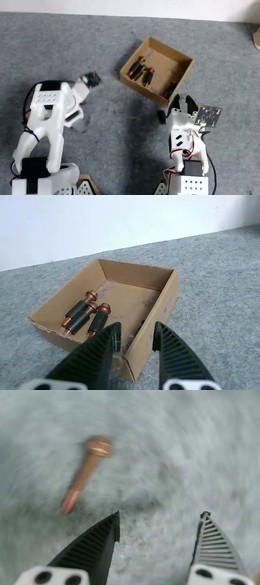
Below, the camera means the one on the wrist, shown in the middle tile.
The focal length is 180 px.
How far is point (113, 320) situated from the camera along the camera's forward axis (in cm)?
28.3

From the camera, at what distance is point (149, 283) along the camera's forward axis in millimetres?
320

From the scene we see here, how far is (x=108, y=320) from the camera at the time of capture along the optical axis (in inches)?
11.25

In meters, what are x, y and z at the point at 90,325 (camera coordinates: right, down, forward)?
(-0.070, 0.050, 0.283)

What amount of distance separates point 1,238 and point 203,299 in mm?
476

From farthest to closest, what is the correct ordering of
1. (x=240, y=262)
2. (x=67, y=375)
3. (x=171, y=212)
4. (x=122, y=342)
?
1. (x=171, y=212)
2. (x=240, y=262)
3. (x=122, y=342)
4. (x=67, y=375)

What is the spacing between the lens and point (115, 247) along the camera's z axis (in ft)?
1.576

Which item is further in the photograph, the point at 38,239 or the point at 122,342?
the point at 38,239

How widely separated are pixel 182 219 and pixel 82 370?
1.483 ft

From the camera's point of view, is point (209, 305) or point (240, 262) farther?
point (240, 262)

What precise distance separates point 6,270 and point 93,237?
0.250 m

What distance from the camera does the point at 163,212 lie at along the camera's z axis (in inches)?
17.30

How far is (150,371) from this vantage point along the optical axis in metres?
0.214

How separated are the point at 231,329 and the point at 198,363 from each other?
7.04 inches

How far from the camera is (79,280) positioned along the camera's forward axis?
0.311m

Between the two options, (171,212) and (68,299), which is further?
(171,212)

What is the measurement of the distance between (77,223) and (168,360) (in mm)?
429

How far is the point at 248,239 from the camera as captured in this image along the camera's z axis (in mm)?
409

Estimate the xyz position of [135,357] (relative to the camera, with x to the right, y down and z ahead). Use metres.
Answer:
(0.000, 0.068, 0.190)

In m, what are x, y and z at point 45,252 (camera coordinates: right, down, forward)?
(-0.230, -0.104, 0.472)

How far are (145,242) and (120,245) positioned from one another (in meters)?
0.066

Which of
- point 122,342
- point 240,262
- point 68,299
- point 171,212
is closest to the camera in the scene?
point 122,342

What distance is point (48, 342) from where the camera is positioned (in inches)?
10.72
